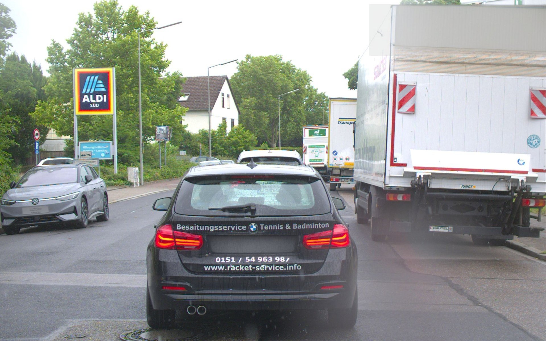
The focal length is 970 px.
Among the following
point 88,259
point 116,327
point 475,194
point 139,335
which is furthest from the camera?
point 475,194

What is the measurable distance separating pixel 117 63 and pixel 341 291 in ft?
183

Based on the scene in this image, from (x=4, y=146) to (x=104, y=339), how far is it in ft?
79.4

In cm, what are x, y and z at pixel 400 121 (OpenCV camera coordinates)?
(196, -69, 1474)

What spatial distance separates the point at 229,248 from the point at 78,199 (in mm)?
15069

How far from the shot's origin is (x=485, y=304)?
10.4m

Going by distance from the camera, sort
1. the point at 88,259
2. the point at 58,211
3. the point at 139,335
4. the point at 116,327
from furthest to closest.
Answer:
the point at 58,211, the point at 88,259, the point at 116,327, the point at 139,335

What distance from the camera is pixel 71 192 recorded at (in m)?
21.8

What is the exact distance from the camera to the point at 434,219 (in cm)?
1529

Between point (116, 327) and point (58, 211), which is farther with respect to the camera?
point (58, 211)

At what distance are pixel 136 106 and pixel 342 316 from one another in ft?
189

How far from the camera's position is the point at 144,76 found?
63.0 meters

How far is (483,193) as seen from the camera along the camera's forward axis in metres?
16.3

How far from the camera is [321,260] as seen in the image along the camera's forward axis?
747 centimetres

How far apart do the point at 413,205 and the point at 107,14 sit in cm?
5134

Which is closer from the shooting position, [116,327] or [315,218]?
[315,218]

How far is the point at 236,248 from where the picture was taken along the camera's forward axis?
24.5 feet

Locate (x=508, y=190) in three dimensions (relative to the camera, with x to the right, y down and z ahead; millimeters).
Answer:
(3565, 351, 14672)

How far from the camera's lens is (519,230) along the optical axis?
15050 millimetres

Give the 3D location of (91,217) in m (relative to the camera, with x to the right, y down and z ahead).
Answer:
(-4.08, 1.14, 22.07)

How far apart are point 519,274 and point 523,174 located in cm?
211

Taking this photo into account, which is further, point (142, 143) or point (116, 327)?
point (142, 143)

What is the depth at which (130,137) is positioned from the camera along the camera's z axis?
192 feet
